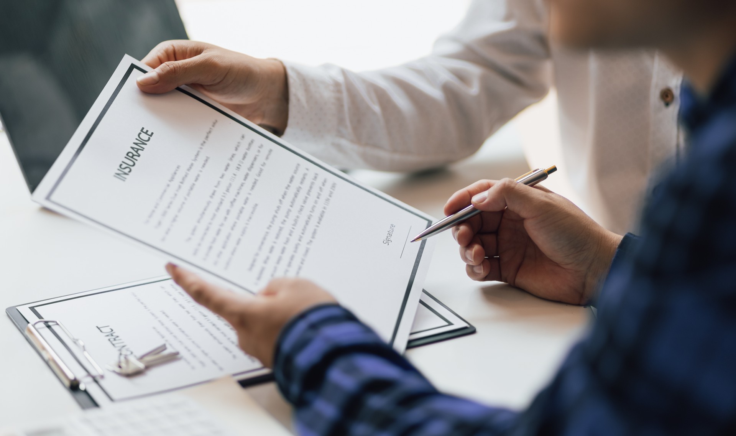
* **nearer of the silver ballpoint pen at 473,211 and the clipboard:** clipboard
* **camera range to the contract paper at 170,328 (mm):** 641
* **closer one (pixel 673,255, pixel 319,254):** pixel 673,255
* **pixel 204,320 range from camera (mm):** 650
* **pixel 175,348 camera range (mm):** 619
